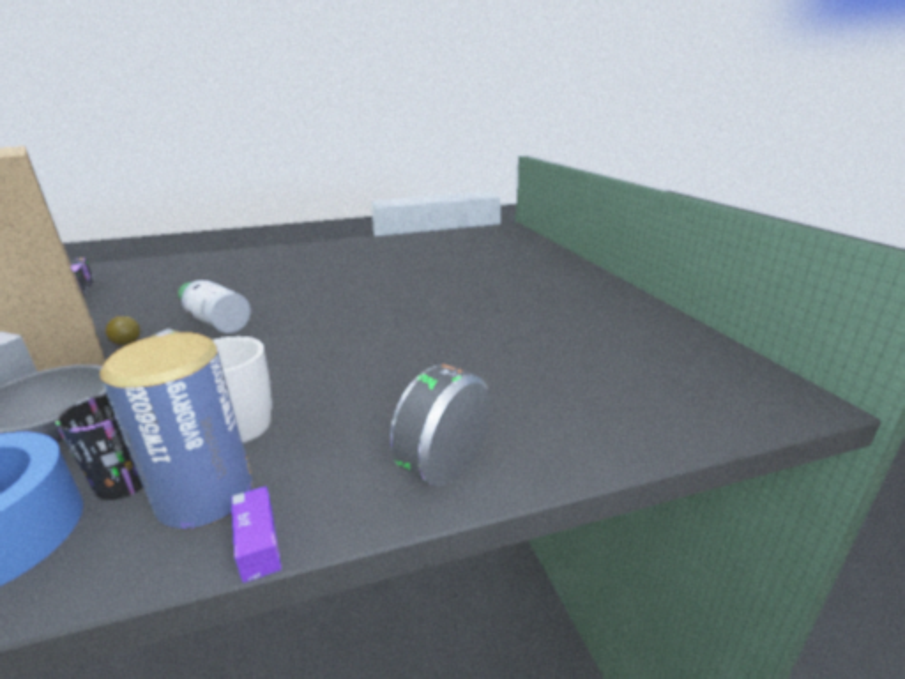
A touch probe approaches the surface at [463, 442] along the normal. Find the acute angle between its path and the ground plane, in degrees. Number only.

0

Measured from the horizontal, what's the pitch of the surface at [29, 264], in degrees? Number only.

90

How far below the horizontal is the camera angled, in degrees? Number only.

27

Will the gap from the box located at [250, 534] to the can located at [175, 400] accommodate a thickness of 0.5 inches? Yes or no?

no

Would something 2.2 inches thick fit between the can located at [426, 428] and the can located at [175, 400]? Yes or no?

yes

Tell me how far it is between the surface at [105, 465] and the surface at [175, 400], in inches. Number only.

4.4

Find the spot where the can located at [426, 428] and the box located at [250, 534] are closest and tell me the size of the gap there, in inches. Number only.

3.4

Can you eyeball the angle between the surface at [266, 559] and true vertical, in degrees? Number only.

0

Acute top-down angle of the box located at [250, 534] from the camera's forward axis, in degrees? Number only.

23

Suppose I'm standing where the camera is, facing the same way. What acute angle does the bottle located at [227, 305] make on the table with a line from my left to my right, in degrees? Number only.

40

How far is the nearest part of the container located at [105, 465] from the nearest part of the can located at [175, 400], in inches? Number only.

0.7

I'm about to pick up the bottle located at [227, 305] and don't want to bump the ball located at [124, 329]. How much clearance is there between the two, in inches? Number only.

2.3

